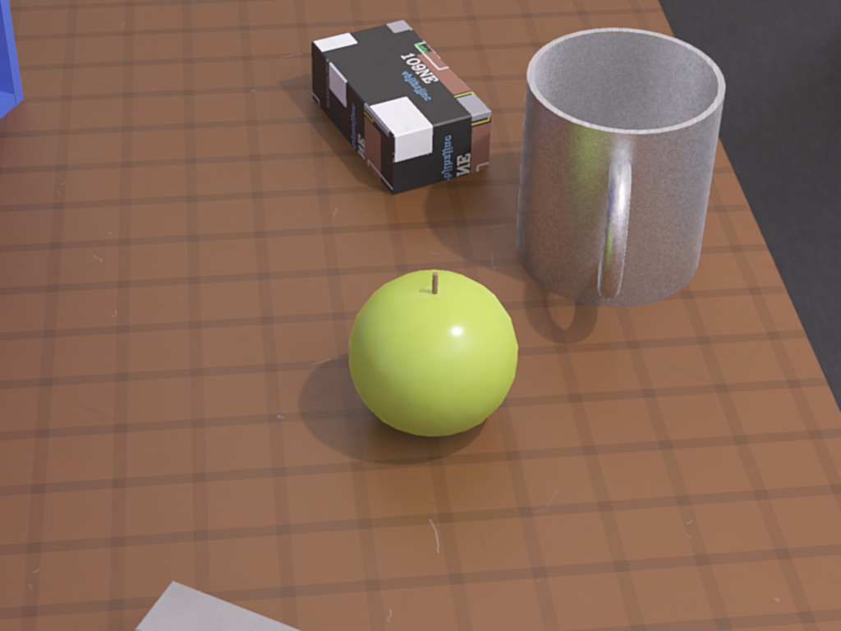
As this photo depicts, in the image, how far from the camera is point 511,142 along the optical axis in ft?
3.085

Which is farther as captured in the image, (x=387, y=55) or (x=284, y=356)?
(x=387, y=55)

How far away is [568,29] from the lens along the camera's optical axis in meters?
1.033

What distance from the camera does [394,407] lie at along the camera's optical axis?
730mm

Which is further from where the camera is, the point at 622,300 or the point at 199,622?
the point at 622,300

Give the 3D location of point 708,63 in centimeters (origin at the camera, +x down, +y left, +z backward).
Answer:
(-11.8, -13.5, -81.7)

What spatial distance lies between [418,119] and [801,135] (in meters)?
1.644

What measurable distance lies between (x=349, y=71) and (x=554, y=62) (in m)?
0.136

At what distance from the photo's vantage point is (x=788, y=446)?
0.762m

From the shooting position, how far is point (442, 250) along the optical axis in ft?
2.841

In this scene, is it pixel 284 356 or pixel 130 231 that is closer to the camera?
pixel 284 356

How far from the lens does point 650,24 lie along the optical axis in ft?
3.412

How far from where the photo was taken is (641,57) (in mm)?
845

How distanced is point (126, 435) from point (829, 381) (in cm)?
141.6

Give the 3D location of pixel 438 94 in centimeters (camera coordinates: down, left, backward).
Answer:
(-11.6, -0.9, -90.8)

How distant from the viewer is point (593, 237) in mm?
810

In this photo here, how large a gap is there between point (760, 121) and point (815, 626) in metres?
1.851
